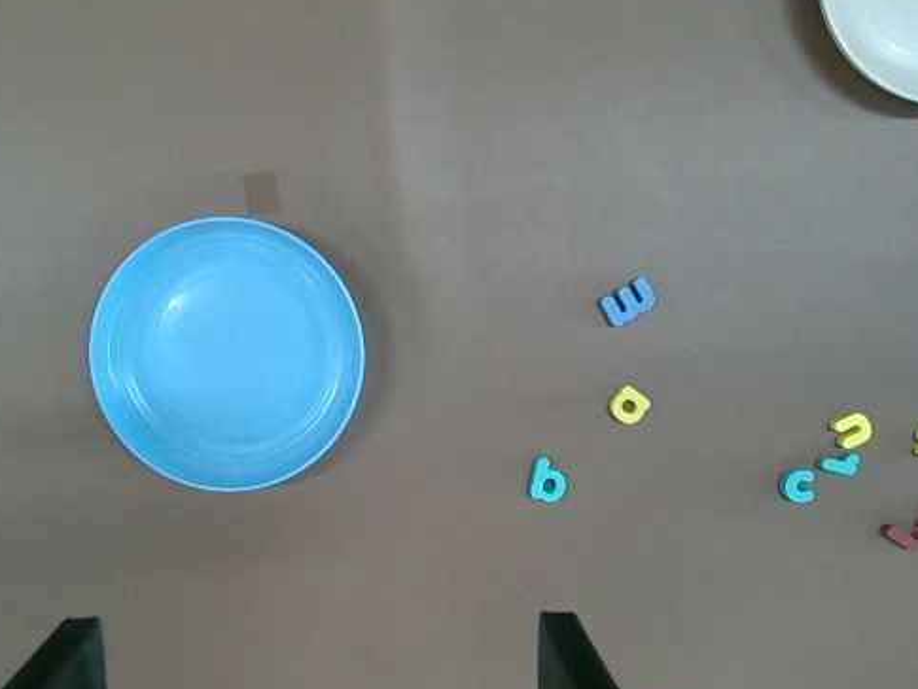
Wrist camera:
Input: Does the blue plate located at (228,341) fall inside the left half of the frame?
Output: Yes.
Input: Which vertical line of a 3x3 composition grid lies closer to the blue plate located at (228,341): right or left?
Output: Left.
